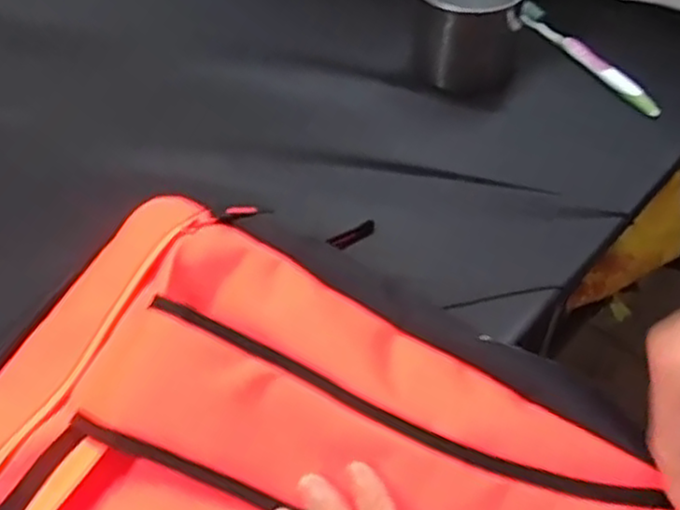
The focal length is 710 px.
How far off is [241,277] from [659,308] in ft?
3.444

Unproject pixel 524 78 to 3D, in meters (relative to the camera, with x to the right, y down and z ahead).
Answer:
(0.168, -0.160, 0.622)

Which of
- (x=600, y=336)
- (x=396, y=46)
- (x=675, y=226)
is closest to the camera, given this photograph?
(x=396, y=46)

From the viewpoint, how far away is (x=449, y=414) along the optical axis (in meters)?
0.412

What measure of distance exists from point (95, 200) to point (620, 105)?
0.454 m

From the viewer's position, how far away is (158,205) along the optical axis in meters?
0.476

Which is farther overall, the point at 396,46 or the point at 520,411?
the point at 396,46

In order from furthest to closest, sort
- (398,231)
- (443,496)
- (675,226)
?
(675,226), (398,231), (443,496)

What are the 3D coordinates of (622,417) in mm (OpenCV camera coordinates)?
(175, 99, 437)

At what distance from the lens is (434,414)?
16.20 inches

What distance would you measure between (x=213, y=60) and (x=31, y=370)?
1.100 feet

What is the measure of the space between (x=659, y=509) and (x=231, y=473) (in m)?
0.229

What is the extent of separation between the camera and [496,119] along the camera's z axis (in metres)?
0.614

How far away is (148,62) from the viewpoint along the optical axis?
64.5 centimetres

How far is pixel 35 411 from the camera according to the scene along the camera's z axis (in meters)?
0.421

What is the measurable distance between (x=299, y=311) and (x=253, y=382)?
5.6 centimetres

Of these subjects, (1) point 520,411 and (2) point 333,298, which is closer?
(1) point 520,411

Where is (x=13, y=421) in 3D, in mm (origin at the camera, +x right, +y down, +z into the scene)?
(-180, 91, 417)

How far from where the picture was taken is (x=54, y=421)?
0.418 metres

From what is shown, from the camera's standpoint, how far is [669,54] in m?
0.663

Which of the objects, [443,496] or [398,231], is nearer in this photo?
[443,496]

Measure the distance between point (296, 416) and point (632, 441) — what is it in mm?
202

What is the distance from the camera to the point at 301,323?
0.440 meters
